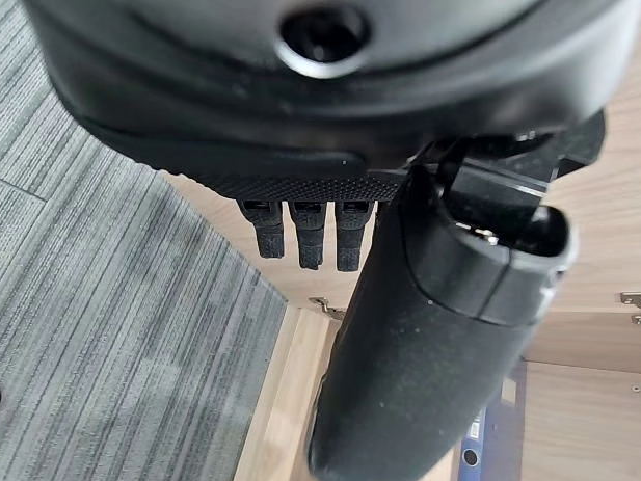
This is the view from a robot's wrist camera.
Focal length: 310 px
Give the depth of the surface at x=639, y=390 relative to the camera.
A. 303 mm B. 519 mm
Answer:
B
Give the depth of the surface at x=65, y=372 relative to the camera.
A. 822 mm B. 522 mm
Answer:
B
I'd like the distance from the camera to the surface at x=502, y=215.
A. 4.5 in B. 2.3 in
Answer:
B
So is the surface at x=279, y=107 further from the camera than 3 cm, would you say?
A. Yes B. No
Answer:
A
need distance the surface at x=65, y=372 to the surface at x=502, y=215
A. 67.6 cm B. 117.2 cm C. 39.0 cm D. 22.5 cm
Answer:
A
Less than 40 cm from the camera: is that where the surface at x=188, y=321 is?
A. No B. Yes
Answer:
A
